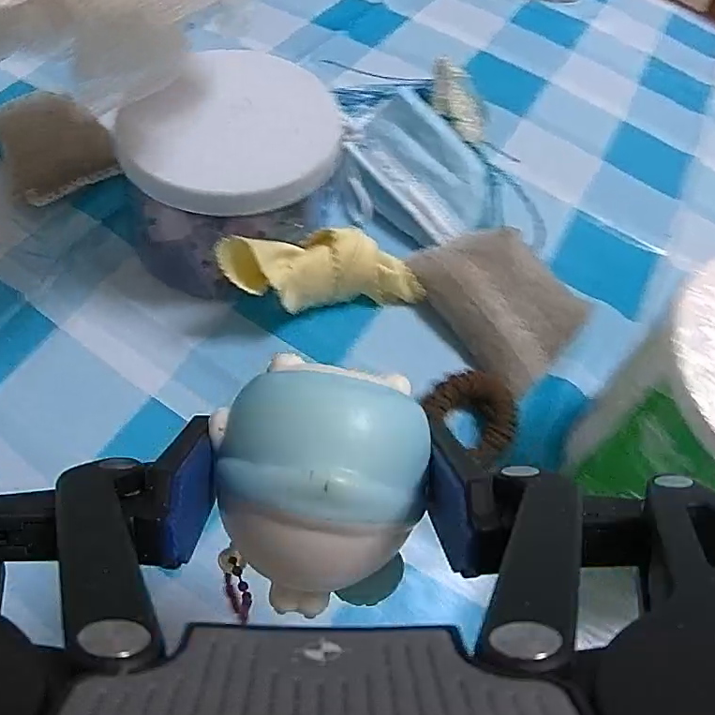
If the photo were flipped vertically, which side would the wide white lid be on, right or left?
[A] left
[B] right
[A]
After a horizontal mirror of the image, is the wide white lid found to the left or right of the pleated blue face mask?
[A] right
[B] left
[A]
